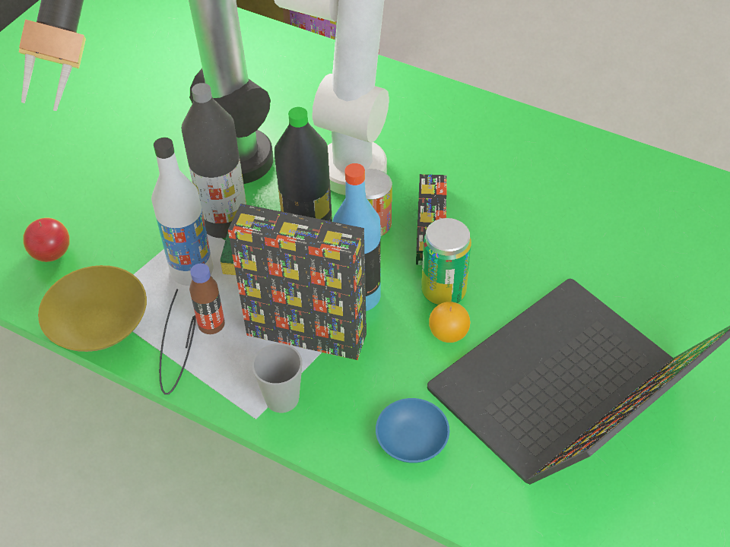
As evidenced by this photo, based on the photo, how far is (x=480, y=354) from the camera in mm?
1661

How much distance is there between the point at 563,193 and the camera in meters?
1.904

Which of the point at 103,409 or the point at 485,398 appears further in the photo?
the point at 103,409

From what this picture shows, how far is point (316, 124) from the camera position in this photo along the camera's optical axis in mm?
1822

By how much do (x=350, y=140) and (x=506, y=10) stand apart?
193.6 centimetres

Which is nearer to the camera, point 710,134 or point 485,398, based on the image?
point 485,398

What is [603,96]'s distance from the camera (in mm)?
3272

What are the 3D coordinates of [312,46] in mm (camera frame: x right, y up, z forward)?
(-114, 488, 2192)

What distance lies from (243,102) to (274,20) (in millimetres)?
523

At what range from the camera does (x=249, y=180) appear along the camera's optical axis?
6.313 feet

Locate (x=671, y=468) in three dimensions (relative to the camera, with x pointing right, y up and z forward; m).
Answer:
(0.463, -0.294, 1.537)

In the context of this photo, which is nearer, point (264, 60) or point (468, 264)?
point (468, 264)

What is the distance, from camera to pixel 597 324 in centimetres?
169.4

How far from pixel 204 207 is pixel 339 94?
12.16 inches

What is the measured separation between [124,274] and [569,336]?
75.7 cm

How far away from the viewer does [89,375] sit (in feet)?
8.582

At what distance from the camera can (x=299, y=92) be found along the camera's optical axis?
209.8cm
